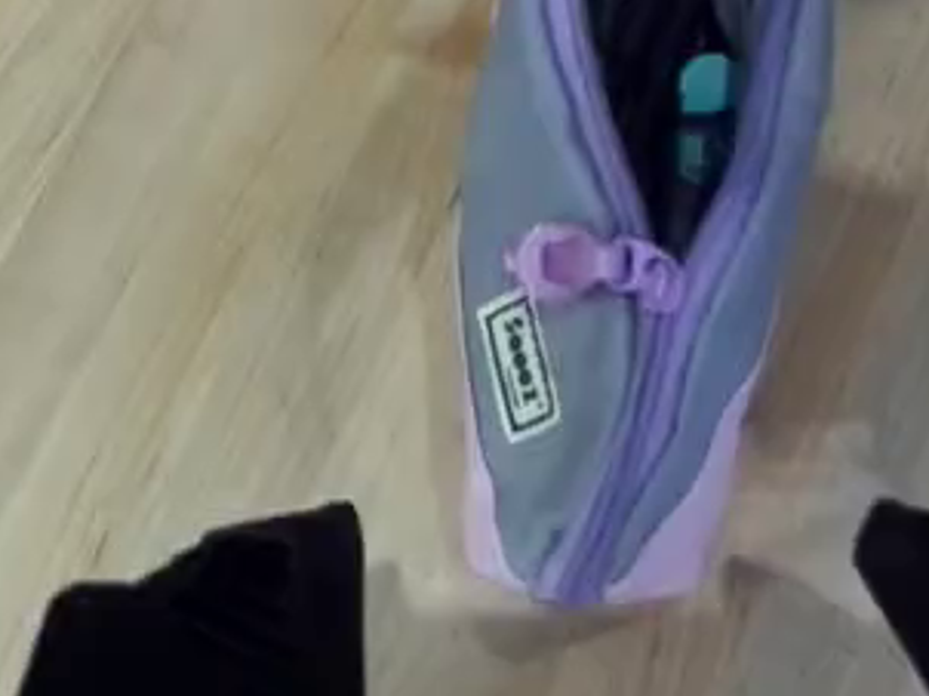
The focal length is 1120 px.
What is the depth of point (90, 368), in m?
0.377
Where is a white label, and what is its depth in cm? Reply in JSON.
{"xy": [512, 337], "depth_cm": 30.1}
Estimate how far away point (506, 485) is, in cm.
29.8
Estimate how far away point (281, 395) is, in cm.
36.5
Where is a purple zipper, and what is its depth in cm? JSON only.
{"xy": [573, 580], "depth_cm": 28.6}
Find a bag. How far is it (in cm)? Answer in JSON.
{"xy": [629, 195], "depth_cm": 26.4}
